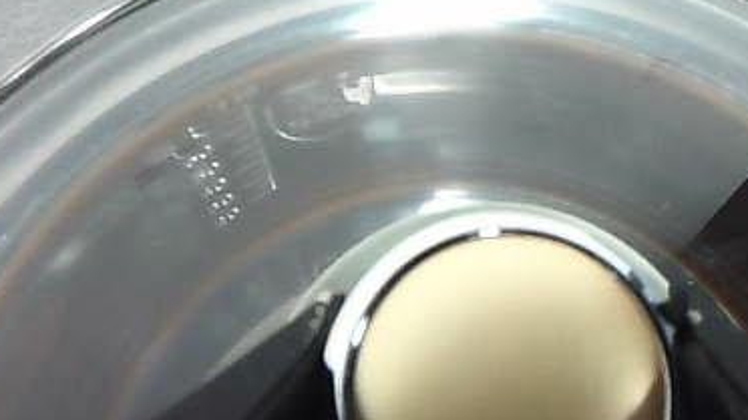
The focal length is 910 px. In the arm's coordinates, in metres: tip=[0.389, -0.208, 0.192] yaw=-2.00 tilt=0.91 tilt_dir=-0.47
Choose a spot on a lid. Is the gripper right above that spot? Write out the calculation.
Lid: pixel (147, 197)
Spot straight below the gripper: (503, 322)
Gap right in the picture: about -0.067 m
Gap up in the picture: about 0.036 m
Picture right, in the arm's axes = (cos(yaw), sin(yaw)) = (cos(-2.00), sin(-2.00)) = (-0.416, -0.909)
Picture up, in the arm's axes = (-sin(yaw), cos(yaw)) = (0.909, -0.416)
Move = gap right * picture right + gap up * picture up = -0.067 * (-0.416, -0.909) + 0.036 * (0.909, -0.416) = (0.061, 0.046) m
New position = tip + move = (0.389, -0.208) + (0.061, 0.046) = (0.450, -0.162) m
Length of the move = sqrt(0.061^2 + 0.046^2) = 0.076 m
Lined up (within 0.02 m)? 0.076 >= 0.02, so no
